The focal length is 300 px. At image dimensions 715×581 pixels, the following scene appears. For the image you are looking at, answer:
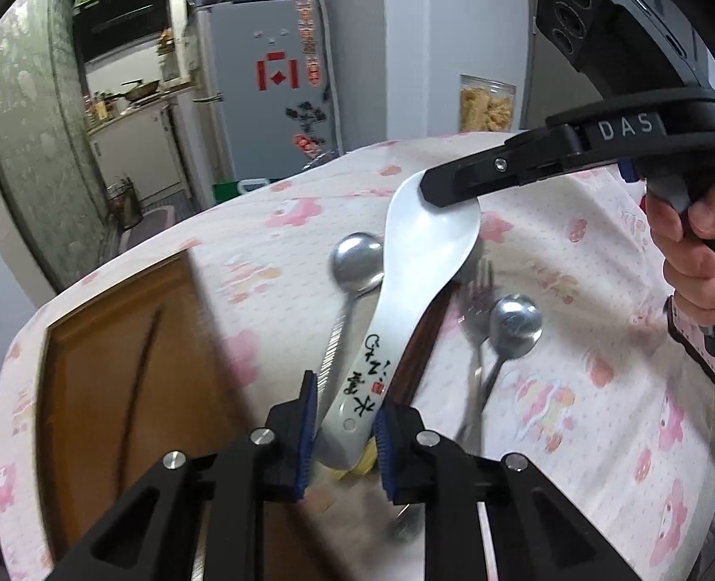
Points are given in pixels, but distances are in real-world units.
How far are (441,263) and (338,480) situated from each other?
0.116 meters

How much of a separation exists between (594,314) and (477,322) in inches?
4.88

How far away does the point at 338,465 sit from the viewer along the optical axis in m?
0.093

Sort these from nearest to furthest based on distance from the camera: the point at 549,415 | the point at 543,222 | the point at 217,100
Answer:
the point at 549,415 < the point at 543,222 < the point at 217,100

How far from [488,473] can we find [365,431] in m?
0.044

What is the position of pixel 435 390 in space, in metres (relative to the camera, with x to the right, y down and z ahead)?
(0.047, 0.058, 0.166)

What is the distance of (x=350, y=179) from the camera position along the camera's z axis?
378 millimetres

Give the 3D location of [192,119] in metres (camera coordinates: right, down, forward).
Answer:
(-0.657, -0.707, 0.932)

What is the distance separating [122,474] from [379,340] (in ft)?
0.561

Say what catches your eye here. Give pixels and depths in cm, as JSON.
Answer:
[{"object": "brown wooden tray", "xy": [103, 372], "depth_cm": 15.8}, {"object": "pink cartoon-print cloth", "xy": [589, 372], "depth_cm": 16.4}, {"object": "steel spoon", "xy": [354, 270], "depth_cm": 22.6}]

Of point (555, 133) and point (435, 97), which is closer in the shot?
point (555, 133)

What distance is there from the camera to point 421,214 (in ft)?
0.420

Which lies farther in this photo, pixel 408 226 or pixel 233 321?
pixel 233 321

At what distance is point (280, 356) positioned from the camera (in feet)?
0.609

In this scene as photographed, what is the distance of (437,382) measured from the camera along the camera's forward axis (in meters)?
0.170

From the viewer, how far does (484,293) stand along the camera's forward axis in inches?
8.72

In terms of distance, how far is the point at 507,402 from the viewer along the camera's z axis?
0.512 feet

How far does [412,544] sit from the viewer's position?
0.336 ft
